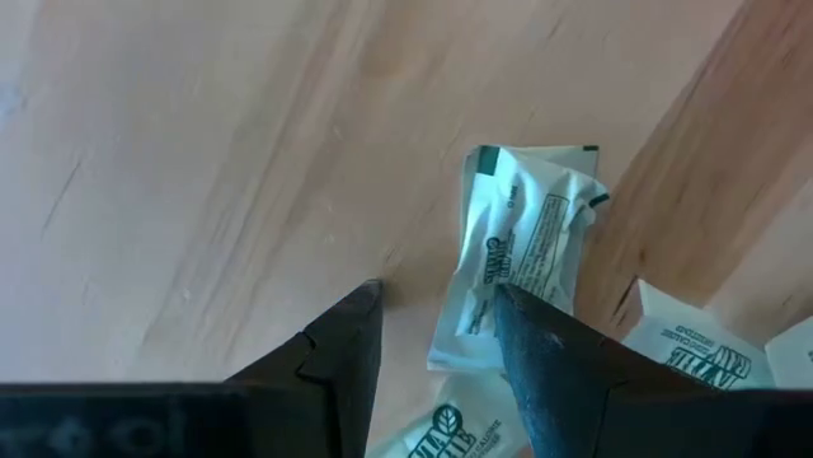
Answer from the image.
end-effector offset to the packet at pixel <477, 275>: 0.6 centimeters to the right / 1.3 centimeters up / 0.9 centimeters back
